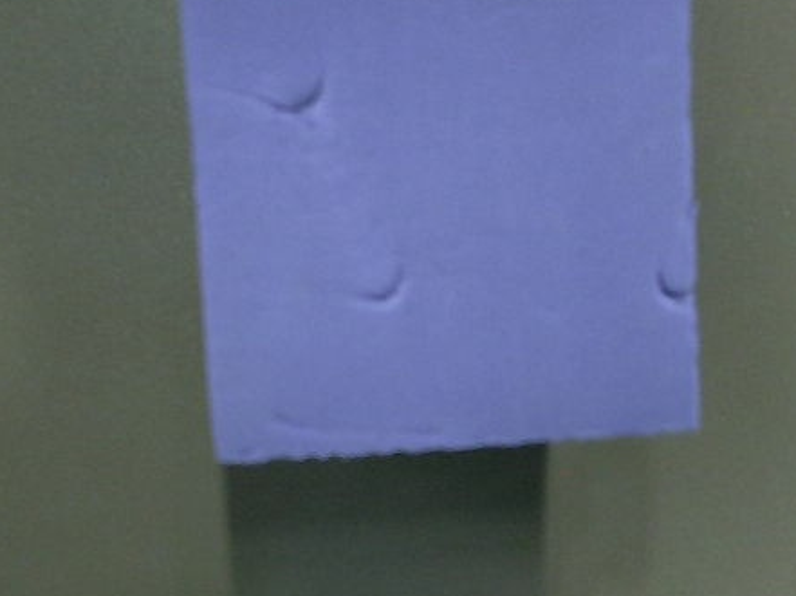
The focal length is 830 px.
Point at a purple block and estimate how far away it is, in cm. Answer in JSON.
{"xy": [443, 132], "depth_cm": 10.0}
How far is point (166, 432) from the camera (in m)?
0.161
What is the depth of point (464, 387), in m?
0.103
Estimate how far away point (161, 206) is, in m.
0.156
